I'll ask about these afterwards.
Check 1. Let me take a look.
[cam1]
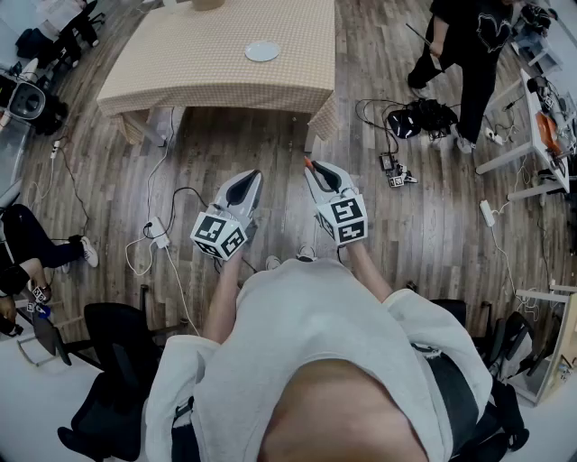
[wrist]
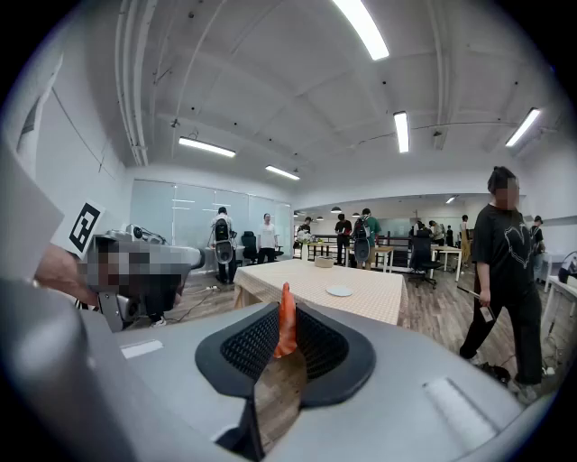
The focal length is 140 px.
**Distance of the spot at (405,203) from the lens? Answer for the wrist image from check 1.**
4.89 m

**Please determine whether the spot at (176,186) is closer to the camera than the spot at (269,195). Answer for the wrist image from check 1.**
Yes

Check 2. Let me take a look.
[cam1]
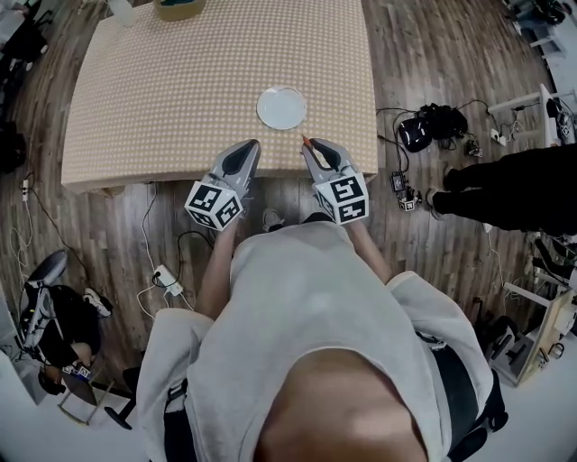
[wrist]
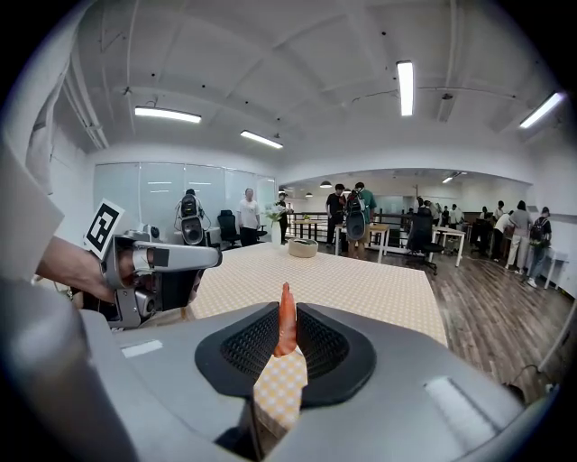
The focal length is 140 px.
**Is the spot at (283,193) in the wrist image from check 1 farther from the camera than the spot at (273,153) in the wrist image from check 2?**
Yes

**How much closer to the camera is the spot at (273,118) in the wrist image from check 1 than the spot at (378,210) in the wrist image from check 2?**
3.18 m

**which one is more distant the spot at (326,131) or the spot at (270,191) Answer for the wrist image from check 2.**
The spot at (270,191)

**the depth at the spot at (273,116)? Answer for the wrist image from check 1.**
2.52 m

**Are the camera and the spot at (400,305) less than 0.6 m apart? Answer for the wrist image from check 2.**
Yes

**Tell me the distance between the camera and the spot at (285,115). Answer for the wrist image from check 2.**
2.96 m

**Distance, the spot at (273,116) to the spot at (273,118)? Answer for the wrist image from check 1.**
0.05 m

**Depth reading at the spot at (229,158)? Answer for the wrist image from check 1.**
3.72 m

